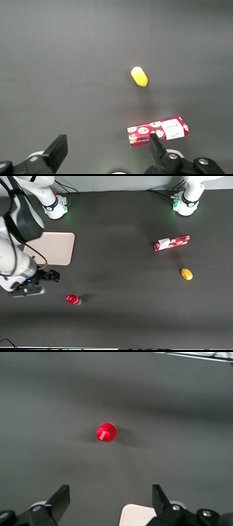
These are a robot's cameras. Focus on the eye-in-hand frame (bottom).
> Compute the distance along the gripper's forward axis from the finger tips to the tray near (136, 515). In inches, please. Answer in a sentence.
Moving straight along its axis, the tool tip reaches the level of the tray near (136, 515) after 12.8 inches.
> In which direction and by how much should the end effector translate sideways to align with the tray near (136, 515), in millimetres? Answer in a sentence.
The arm's lateral step to align the jaws with the tray near (136, 515) is 76 millimetres to the right.
